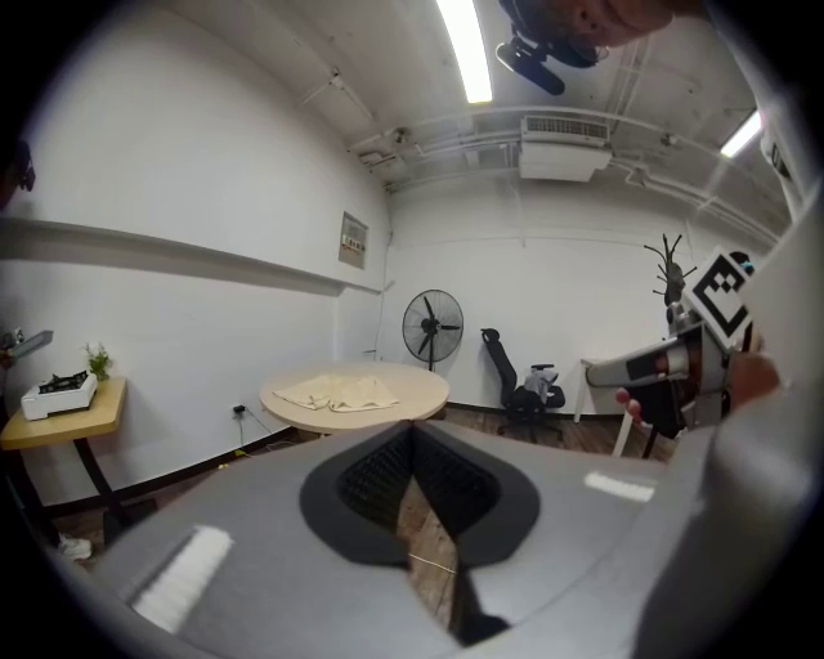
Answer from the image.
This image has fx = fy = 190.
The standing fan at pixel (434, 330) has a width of 2.4 ft.
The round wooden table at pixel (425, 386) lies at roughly 3.1 ft from the camera.
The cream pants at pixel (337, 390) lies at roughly 2.7 ft from the camera.
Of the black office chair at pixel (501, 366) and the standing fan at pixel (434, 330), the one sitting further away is the standing fan.
